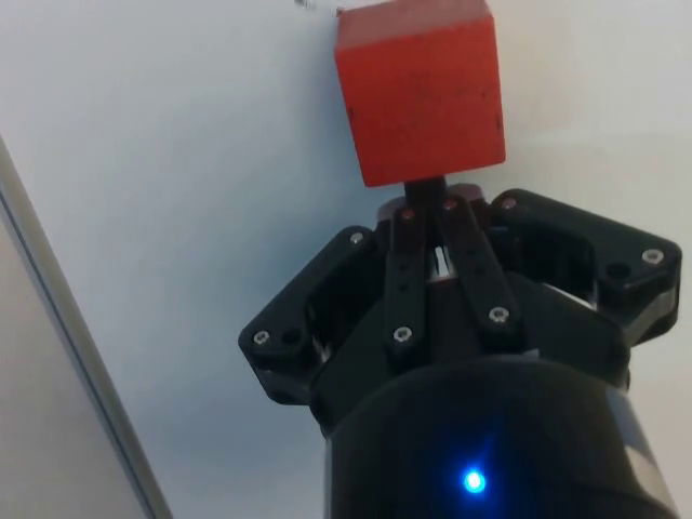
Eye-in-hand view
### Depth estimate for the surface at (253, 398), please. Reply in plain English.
The camera is 15.1 inches from the surface at (253, 398).

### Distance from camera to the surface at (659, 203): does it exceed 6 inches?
yes

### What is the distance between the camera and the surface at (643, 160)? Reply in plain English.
10.9 inches or so.

